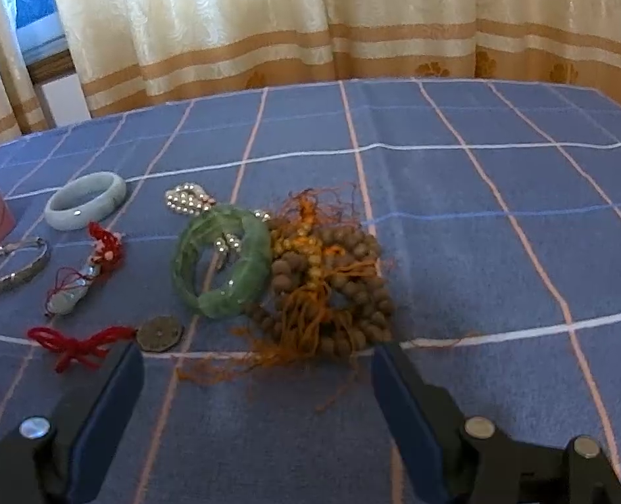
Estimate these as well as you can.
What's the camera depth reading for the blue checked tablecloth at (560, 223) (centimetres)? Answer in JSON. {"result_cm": 21.7}
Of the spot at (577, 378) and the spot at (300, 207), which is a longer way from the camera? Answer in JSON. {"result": "spot at (300, 207)"}
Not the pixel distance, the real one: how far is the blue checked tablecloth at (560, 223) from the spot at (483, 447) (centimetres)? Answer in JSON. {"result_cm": 19.9}
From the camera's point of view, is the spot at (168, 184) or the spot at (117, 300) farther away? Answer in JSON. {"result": "spot at (168, 184)"}
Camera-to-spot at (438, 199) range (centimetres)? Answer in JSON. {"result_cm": 24.7}
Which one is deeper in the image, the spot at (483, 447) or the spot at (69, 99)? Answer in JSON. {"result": "spot at (69, 99)"}
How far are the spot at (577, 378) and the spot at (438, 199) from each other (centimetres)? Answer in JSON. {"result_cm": 14.3}
